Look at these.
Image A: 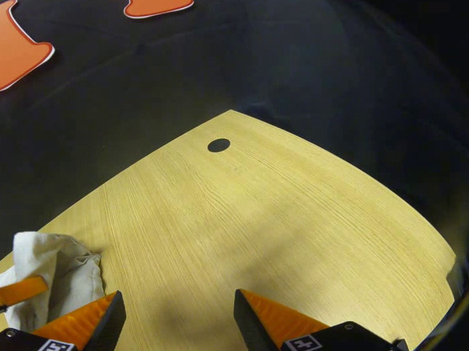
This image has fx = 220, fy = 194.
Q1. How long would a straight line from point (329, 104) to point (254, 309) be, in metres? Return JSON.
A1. {"answer_m": 0.617}

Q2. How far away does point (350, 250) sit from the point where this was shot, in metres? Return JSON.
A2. {"answer_m": 0.240}

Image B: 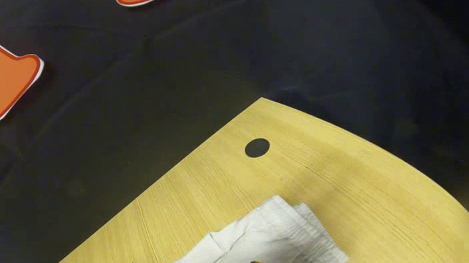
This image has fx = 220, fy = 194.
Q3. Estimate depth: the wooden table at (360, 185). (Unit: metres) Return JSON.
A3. {"answer_m": 0.302}

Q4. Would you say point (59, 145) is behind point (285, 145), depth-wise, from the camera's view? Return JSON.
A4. {"answer": false}

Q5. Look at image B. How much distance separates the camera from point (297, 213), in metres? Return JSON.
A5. {"answer_m": 0.281}

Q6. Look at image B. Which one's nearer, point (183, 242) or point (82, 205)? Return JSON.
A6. {"answer": "point (183, 242)"}

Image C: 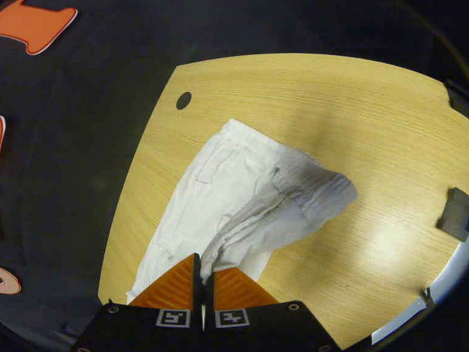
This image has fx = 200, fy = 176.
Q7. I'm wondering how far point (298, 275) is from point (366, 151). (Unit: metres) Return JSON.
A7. {"answer_m": 0.196}

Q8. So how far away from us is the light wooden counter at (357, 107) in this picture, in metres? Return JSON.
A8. {"answer_m": 0.223}

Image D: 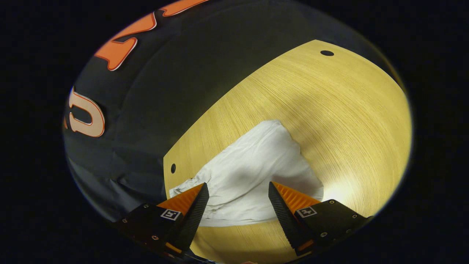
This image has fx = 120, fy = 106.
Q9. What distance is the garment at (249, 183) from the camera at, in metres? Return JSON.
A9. {"answer_m": 0.210}

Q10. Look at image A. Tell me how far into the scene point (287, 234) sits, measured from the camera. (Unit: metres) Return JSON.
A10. {"answer_m": 0.282}

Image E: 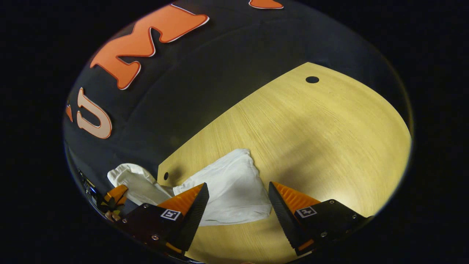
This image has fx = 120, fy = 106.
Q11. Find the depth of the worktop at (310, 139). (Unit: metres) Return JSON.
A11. {"answer_m": 0.245}

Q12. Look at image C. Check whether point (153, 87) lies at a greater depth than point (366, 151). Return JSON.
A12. {"answer": true}

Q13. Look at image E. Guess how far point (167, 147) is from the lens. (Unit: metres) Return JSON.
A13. {"answer_m": 0.581}

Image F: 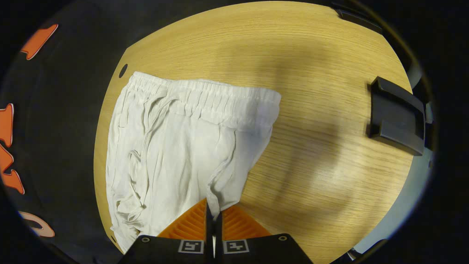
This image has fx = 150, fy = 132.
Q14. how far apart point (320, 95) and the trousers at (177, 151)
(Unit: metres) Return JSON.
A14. {"answer_m": 0.161}

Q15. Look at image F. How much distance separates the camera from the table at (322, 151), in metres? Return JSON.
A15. {"answer_m": 0.106}

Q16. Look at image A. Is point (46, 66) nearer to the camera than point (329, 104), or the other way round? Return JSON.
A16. {"answer": "point (46, 66)"}

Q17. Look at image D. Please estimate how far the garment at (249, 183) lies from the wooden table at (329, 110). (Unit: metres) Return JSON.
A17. {"answer_m": 0.248}

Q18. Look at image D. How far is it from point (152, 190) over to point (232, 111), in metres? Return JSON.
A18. {"answer_m": 0.770}

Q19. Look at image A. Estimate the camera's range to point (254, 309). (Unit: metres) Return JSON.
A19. {"answer_m": 0.107}

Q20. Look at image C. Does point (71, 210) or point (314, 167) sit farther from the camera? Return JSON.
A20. {"answer": "point (71, 210)"}

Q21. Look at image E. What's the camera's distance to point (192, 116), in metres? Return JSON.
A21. {"answer_m": 0.494}

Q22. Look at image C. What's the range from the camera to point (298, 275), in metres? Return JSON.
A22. {"answer_m": 0.213}

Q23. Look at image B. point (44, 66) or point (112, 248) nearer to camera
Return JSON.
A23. {"answer": "point (44, 66)"}

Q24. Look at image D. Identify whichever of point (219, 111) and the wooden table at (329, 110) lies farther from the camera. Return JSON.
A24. {"answer": "point (219, 111)"}

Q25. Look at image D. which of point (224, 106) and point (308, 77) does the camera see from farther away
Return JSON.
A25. {"answer": "point (224, 106)"}

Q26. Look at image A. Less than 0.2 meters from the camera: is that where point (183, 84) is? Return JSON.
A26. {"answer": false}

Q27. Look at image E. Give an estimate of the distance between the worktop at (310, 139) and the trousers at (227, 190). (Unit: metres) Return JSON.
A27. {"answer_m": 0.245}

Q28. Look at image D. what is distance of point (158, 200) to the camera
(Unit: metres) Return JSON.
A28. {"answer_m": 0.557}

